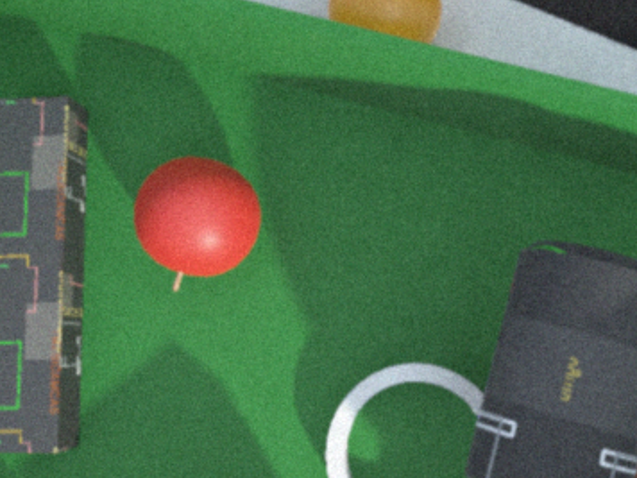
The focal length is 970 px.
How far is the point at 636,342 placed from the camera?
406 mm

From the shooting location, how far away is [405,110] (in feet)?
1.795

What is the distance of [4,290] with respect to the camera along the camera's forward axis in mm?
532

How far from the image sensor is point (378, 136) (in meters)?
0.559

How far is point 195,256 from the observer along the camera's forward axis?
0.504 m

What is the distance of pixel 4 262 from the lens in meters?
0.534

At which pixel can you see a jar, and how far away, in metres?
(566,400), 0.402 metres

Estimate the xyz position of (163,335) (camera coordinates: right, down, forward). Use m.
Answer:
(-0.088, 0.054, 0.558)

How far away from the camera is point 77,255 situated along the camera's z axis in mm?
556

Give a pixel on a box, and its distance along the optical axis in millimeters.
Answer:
[33, 278], 532 millimeters

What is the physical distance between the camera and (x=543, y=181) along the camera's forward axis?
54.7cm
